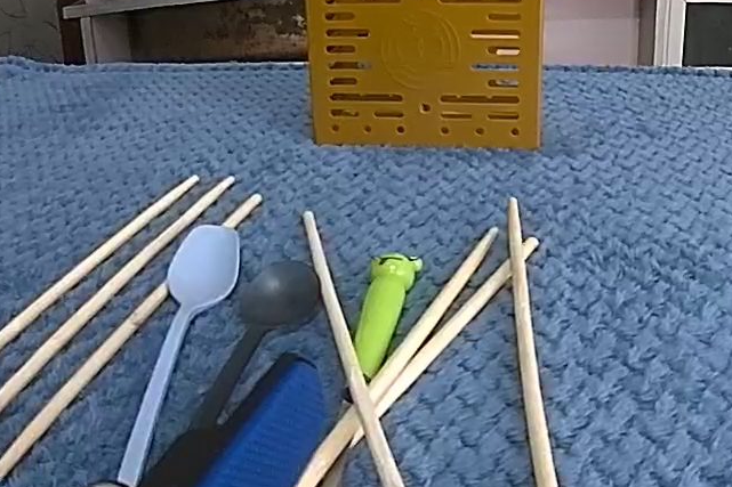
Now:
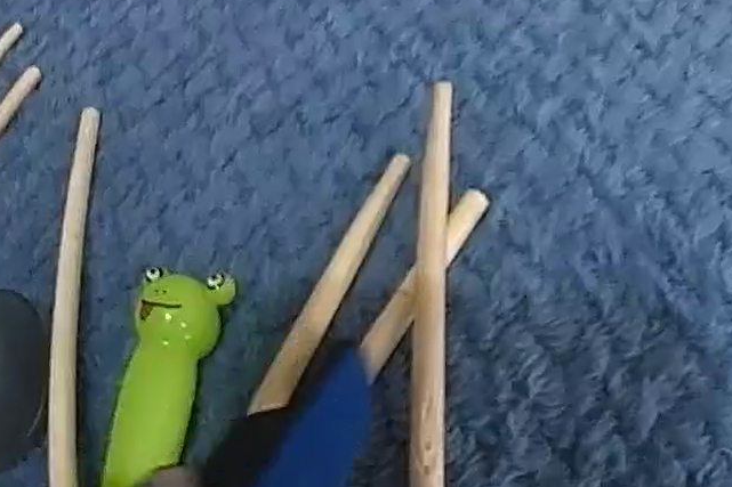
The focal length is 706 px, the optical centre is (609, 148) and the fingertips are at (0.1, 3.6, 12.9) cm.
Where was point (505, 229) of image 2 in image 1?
[547, 251]
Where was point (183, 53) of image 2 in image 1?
[357, 196]
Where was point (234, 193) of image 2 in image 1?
[407, 244]
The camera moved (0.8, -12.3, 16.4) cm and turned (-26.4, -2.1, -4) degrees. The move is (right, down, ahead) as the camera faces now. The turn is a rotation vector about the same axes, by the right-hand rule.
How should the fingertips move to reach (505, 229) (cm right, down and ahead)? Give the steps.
Match in image 1: (547, 251)
Lens distortion: small
With the camera's turn undone = (547, 251) rotated by (26.4, 2.1, 4) degrees = (576, -86)
Shift in y = -86 − 229 = -315 px
Pixels from centre = -86 − 148 = -234 px
Depth = (focal length × move down − pixels from centre × move ahead) ÷ shift = (706 × (-12.3) − (-234) × 16.4) ÷ (-315) = (-8683.8 − (-3837.6)) ÷ (-315) = -4846.2 ÷ (-315) = 15.4 cm
Right of the camera = (x − centre x) × depth ÷ focal length = (505 − 609) × 15.4 ÷ 706 = -2.3 cm
Down from the camera = (y − centre y) × depth ÷ focal length = (229 − 148) × 15.4 ÷ 706 = 1.8 cm
From the fingertips = (right, down, depth) − fingertips = (-2.3, 1.8, 15.4) − (0.1, 3.6, 12.9) = (-2.4, -1.8, 2.5) cm
Is that point where the fingertips would close? no
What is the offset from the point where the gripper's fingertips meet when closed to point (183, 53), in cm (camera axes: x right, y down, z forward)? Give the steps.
Match in image 1: (357, 196)
Lens distortion: too large to triangulate
Depth ≈ 18.5 cm
Right of the camera ≈ -13.0 cm
Down from the camera ≈ -2.9 cm
From the fingertips = (right, down, depth) − fingertips = (-13.0, -2.9, 18.5) − (0.1, 3.6, 12.9) = (-13.1, -6.5, 5.6) cm
Is that point where the fingertips would close? no
